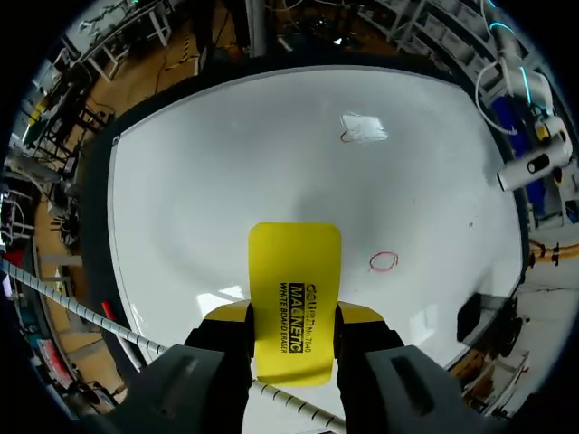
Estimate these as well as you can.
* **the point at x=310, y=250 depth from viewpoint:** 0.094 meters
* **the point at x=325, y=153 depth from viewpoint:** 0.219 meters
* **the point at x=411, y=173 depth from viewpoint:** 0.224 meters
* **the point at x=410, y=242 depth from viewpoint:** 0.210 meters
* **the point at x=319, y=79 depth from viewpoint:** 0.238 meters
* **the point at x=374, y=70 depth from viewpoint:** 0.252 meters
